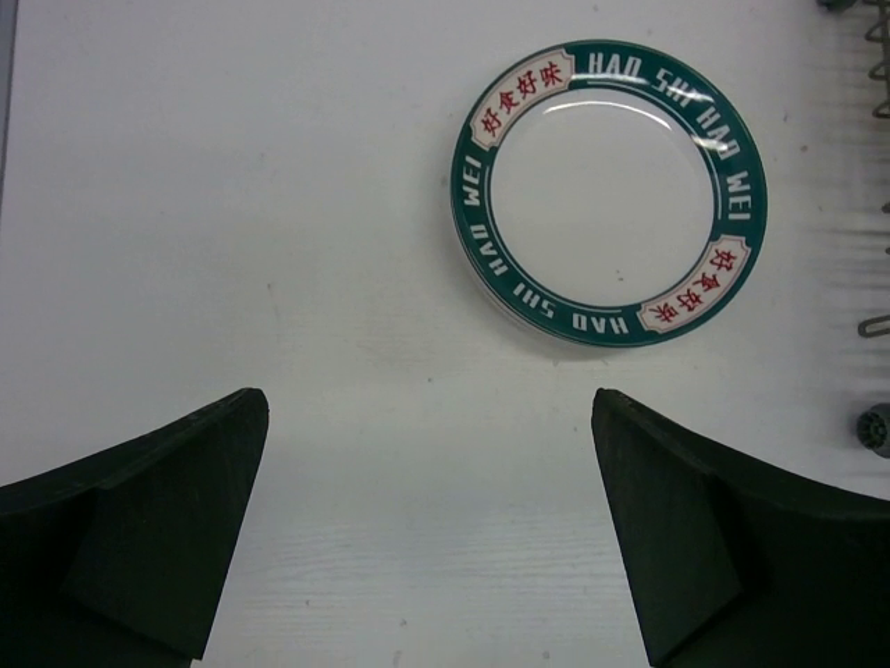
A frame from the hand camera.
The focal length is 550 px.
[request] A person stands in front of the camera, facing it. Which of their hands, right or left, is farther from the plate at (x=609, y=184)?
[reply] right
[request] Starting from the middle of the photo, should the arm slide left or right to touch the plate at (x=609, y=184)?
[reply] right
